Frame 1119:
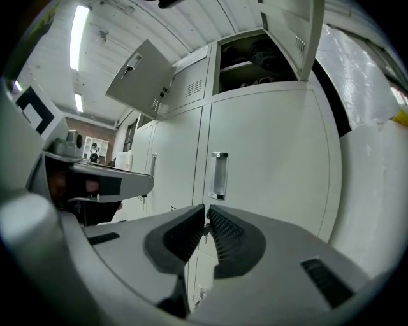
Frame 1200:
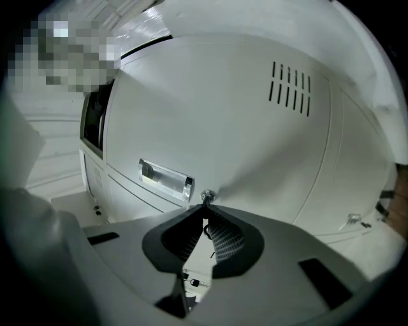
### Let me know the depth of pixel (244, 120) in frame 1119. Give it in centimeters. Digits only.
20.0

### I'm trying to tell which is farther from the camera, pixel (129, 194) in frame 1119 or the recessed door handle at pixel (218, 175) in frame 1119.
recessed door handle at pixel (218, 175) in frame 1119

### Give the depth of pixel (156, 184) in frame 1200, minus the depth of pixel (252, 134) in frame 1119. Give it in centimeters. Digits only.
-3.7

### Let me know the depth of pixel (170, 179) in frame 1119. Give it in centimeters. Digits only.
29.9

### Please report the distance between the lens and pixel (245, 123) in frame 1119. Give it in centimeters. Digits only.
19.7

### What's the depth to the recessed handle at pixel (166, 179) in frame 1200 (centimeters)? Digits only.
14.3

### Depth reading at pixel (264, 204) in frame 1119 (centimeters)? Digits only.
15.8

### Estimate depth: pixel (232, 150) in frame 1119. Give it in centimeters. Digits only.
20.7

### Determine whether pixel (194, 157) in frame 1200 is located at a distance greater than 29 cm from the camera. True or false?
False.

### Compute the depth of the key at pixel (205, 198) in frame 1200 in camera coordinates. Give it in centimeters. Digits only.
12.7

